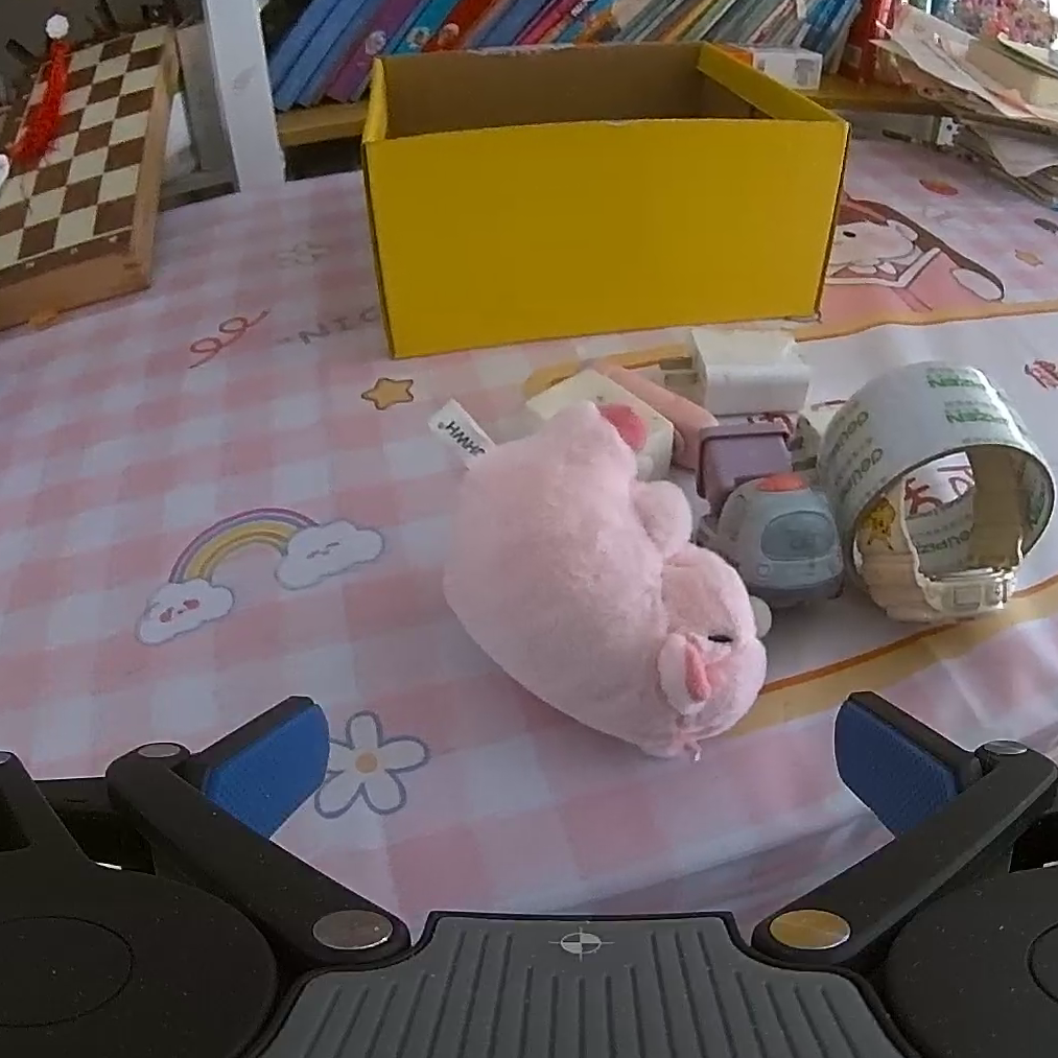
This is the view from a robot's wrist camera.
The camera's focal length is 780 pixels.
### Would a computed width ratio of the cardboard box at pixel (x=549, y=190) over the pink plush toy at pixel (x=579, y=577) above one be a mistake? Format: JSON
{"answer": "no"}

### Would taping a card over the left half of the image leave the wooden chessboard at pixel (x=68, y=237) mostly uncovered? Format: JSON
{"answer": "no"}

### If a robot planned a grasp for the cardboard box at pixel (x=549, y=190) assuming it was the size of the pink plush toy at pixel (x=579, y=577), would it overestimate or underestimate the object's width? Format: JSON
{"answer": "underestimate"}

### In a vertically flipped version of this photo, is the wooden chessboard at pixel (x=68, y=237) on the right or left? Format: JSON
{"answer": "left"}

